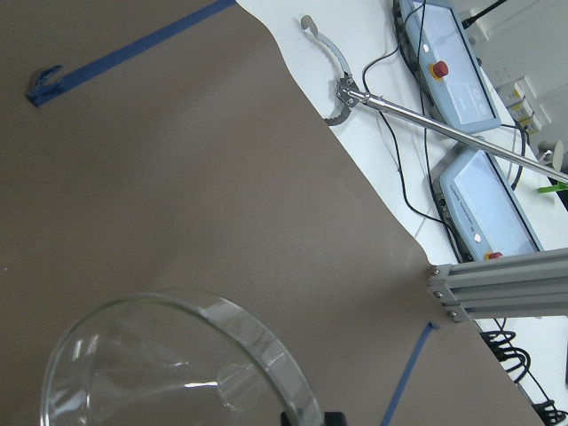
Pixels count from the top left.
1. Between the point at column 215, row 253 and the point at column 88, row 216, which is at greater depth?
The point at column 215, row 253.
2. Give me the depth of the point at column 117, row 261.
27.8 cm.
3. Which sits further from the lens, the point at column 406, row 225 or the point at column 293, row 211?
The point at column 406, row 225.
